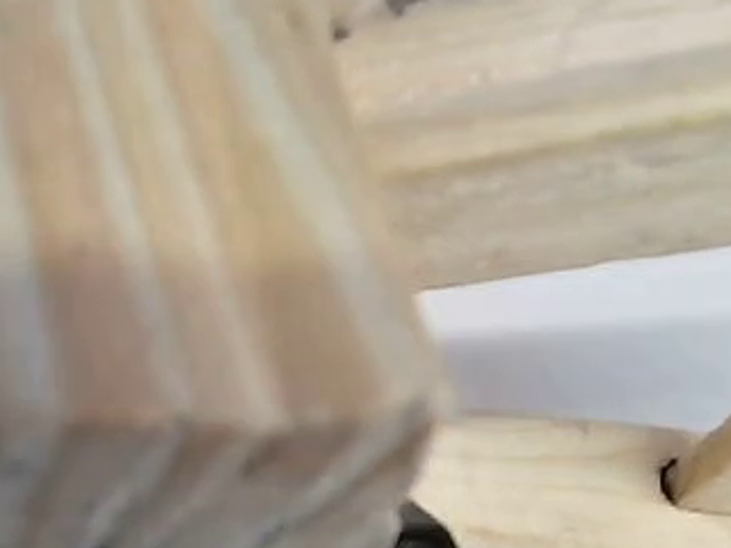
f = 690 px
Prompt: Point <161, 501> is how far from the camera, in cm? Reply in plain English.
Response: Point <161, 501> sits 5.0 cm from the camera.

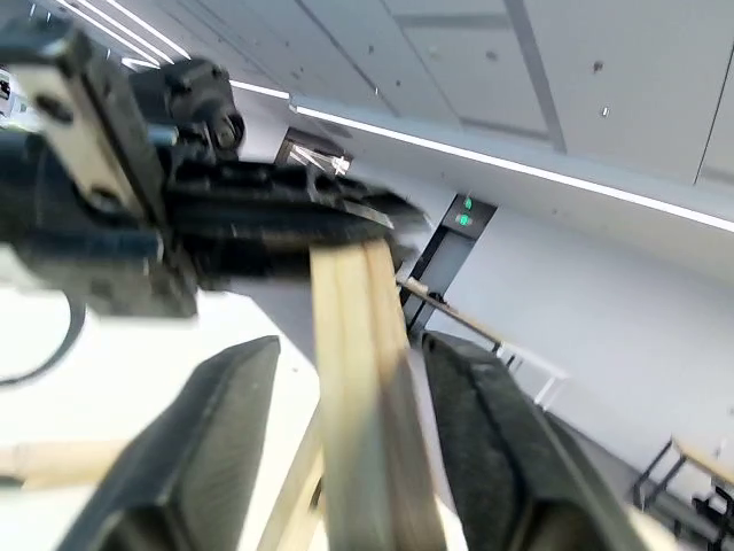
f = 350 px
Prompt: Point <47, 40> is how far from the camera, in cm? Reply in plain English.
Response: Point <47, 40> sits 7.7 cm from the camera.

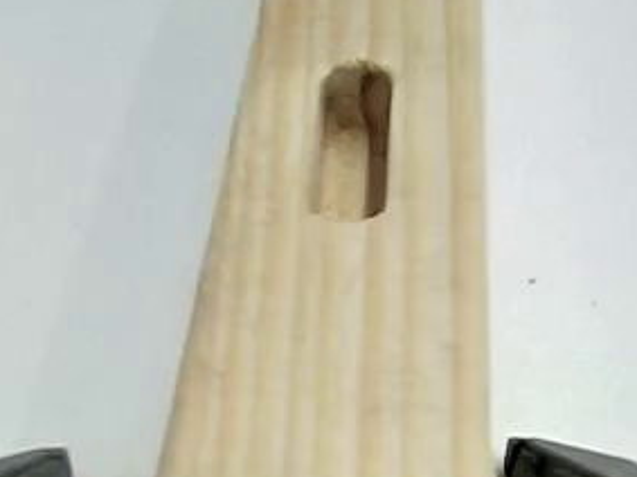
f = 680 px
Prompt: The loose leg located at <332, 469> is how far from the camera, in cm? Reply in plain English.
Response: The loose leg located at <332, 469> sits 7.4 cm from the camera.

